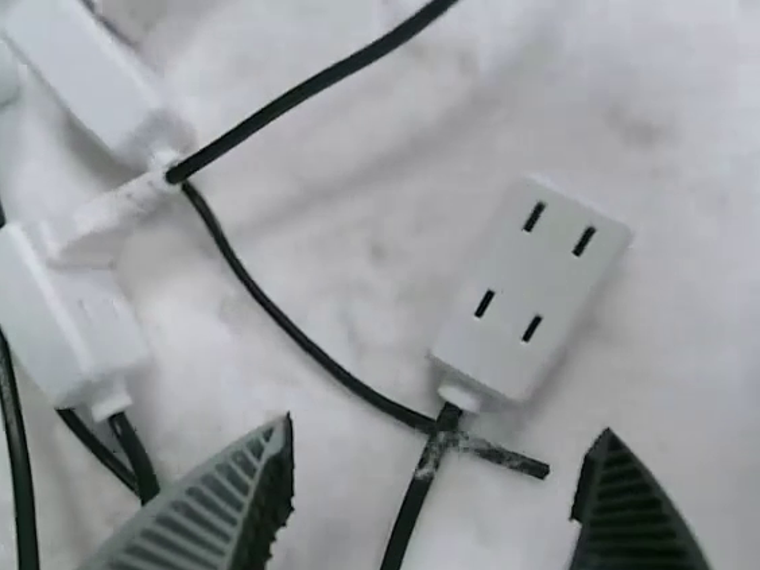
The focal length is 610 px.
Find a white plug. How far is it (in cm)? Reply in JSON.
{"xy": [549, 252], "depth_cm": 13.6}
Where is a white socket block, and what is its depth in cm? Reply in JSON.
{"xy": [69, 324], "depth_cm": 15.5}
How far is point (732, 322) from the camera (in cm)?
14.4
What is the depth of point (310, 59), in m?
0.167
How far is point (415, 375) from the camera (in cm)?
16.4
